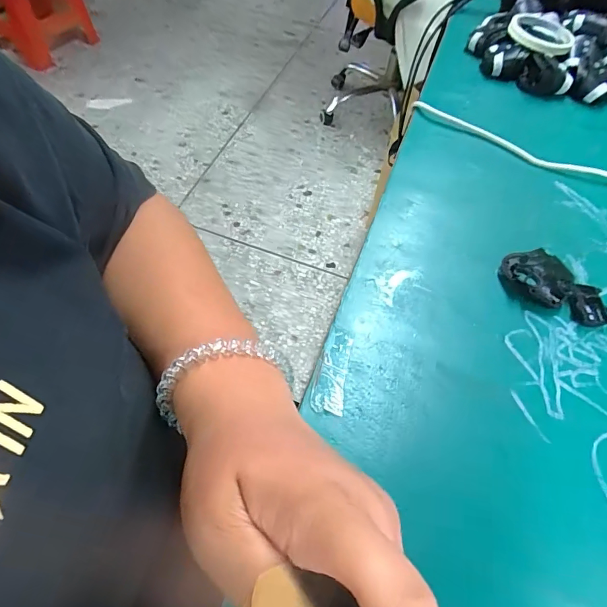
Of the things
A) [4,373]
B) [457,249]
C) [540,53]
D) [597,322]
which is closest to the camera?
[4,373]

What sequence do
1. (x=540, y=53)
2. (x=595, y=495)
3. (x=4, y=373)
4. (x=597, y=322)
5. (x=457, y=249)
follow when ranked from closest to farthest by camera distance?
(x=4, y=373), (x=595, y=495), (x=597, y=322), (x=457, y=249), (x=540, y=53)

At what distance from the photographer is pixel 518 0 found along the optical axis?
685 millimetres

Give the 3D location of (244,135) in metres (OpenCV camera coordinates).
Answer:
(-0.231, -0.658, 1.665)

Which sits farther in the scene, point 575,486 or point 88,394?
point 575,486

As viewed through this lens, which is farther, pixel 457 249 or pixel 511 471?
pixel 457 249

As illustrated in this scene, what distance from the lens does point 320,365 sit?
1.110 ft

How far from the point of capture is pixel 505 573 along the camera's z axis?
0.269 metres

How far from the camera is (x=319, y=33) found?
2.056m

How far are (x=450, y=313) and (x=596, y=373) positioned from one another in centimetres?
12.2

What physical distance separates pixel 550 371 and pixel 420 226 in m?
0.174

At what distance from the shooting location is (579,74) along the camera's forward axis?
577mm

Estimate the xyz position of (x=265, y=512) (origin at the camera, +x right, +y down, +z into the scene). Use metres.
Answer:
(-0.012, 0.068, 0.141)

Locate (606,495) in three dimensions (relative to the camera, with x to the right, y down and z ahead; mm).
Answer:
(210, 133, 299)

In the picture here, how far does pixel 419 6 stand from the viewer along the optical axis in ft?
4.182

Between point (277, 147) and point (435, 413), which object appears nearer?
point (435, 413)

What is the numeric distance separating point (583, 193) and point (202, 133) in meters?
1.449

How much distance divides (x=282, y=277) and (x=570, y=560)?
1086 mm

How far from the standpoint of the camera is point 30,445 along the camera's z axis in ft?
0.504

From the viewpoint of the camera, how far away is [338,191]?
4.977 feet

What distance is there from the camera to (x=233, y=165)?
1570mm

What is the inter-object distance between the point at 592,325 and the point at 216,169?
54.85 inches

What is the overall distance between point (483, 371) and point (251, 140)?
1.528 meters
